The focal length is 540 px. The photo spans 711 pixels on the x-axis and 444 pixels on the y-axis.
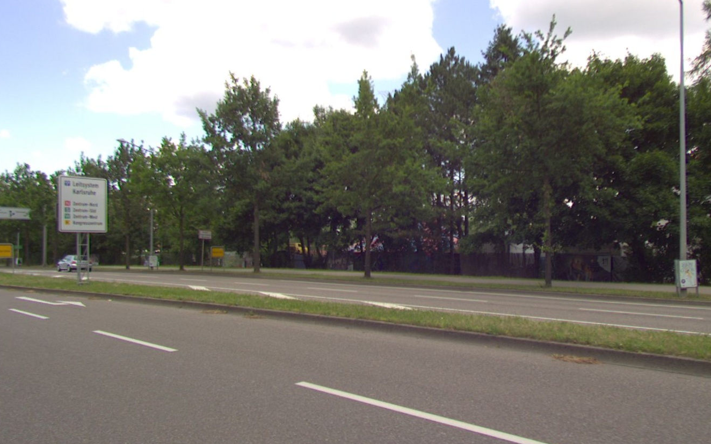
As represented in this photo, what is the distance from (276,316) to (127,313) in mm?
4400

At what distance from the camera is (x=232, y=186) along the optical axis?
34.6 m

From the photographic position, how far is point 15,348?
876 cm

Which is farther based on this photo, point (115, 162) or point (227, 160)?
point (115, 162)

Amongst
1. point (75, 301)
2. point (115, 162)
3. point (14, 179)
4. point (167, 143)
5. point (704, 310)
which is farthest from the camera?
point (14, 179)

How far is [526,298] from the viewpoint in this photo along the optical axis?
686 inches

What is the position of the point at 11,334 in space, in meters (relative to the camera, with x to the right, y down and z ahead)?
(-6.20, 1.99, 10.29)

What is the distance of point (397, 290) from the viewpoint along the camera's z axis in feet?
72.2

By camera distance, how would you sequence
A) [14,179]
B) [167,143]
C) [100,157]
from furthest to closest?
[14,179]
[100,157]
[167,143]

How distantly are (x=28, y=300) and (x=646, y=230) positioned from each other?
23.4 m

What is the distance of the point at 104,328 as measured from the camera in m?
10.7

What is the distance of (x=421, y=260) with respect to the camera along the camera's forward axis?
39198mm

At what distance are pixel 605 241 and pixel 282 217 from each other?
2756 cm

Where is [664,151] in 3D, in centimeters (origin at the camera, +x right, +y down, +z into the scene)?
(1410, -314, 2334)

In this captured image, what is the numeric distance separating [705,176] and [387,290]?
14763mm

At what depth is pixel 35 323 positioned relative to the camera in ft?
38.4

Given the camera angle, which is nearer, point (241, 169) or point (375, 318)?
point (375, 318)

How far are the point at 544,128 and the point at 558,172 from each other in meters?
2.02

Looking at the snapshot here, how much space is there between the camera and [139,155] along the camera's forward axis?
48043 mm

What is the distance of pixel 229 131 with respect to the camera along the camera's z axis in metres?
36.2

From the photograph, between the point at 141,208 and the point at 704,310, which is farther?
the point at 141,208

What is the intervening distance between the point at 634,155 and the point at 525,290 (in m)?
9.41

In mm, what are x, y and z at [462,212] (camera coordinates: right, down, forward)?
(6769, -585, 33203)
